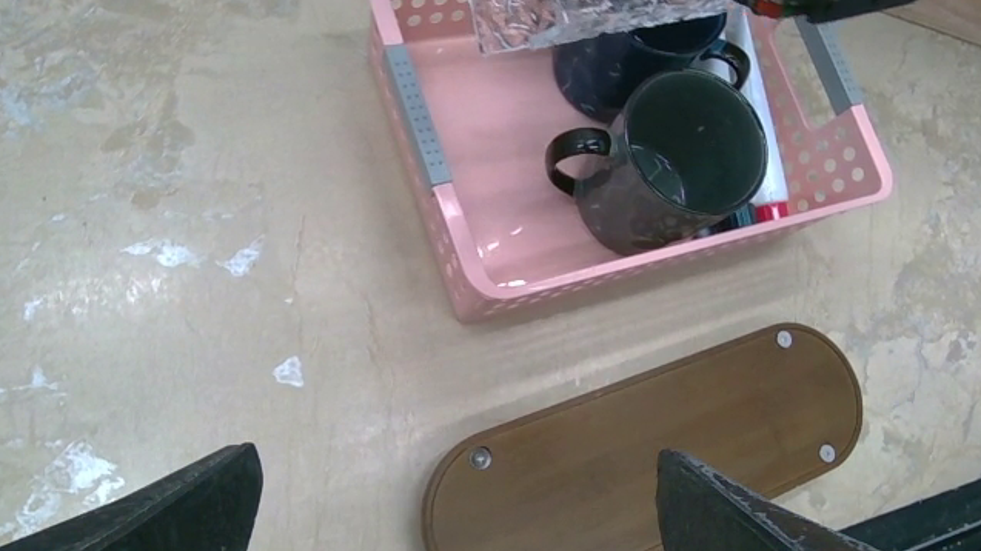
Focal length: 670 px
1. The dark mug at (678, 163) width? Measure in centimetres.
Just about 11.8 centimetres.
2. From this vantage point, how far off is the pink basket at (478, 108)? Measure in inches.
It's 17.3 inches away.
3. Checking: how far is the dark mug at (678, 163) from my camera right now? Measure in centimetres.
Approximately 38.9 centimetres.
